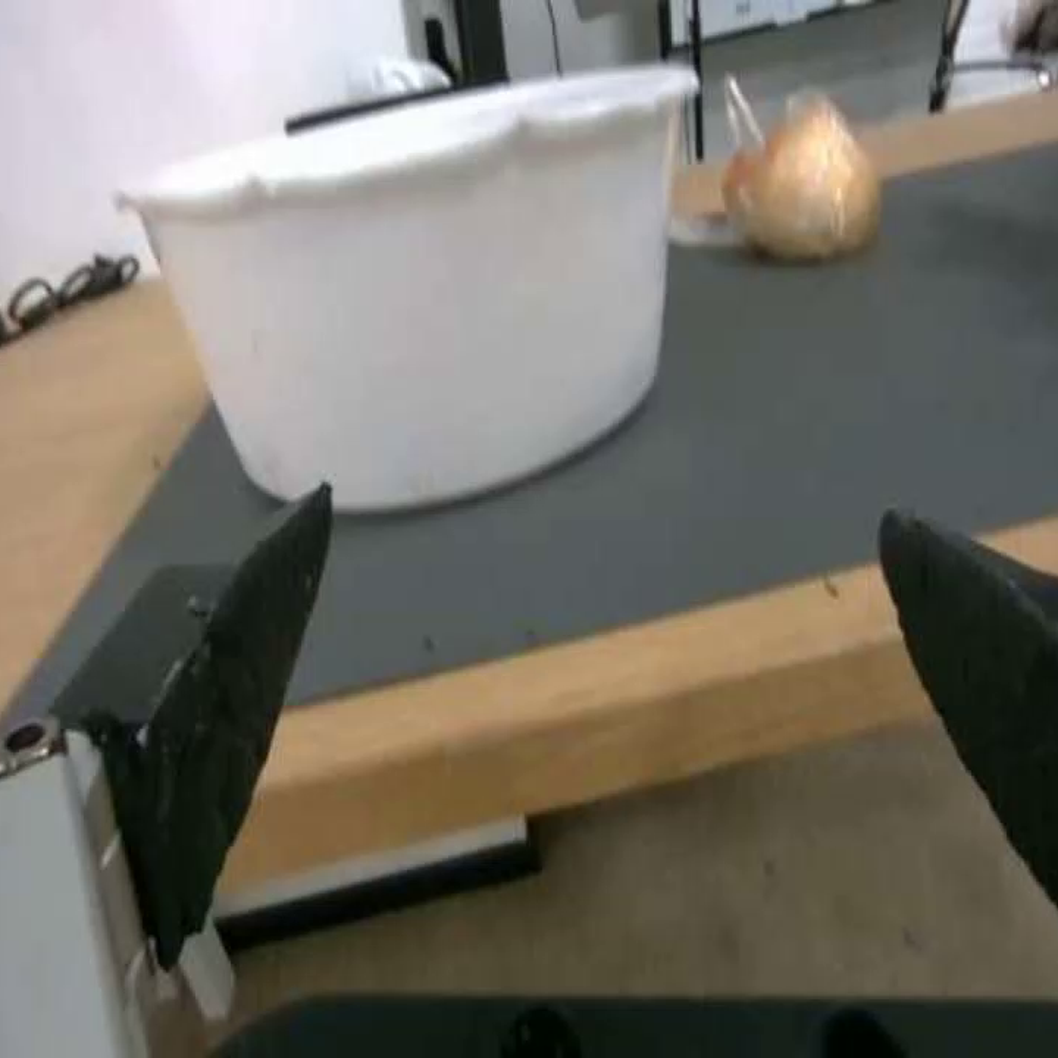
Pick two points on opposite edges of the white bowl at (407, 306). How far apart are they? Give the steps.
True size ≈ 17.0 cm
Opposite edges: (201, 358), (666, 242)
Size in the image = sqrt((666 - 201)^2 + (358 - 242)^2) = 479 px
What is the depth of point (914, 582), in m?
0.112
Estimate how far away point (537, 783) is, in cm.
18.2
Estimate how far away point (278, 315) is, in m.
0.218
